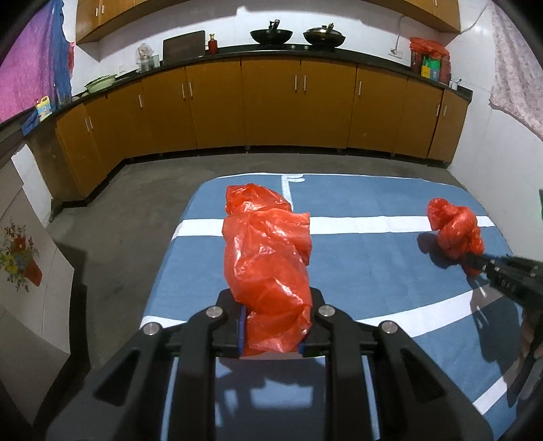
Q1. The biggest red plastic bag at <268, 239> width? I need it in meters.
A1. Approximately 0.036 m.

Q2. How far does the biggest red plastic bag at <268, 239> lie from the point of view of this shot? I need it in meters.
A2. The biggest red plastic bag at <268, 239> sits about 0.094 m away.

